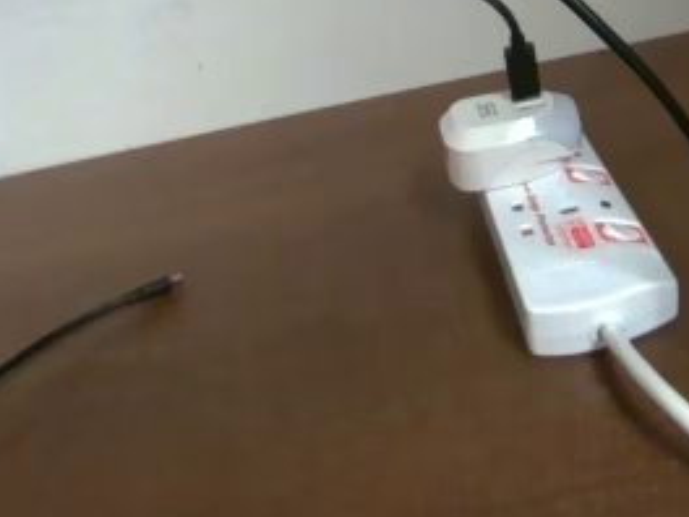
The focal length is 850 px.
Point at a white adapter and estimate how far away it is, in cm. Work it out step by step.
Location: (507, 139)
Edge pixels: (446, 150), (577, 124)
Size in pixels = sqrt((577 - 446)**2 + (150 - 124)**2) = 134 px
Real size ~ 6.7 cm
Distance = focal length * real size / size in pixels = 850 * 6.7 / 134 = 42.5 cm
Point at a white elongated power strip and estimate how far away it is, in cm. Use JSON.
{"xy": [588, 272], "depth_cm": 35.4}
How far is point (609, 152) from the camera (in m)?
0.486
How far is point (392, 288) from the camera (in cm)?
41.7
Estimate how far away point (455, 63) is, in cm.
61.6
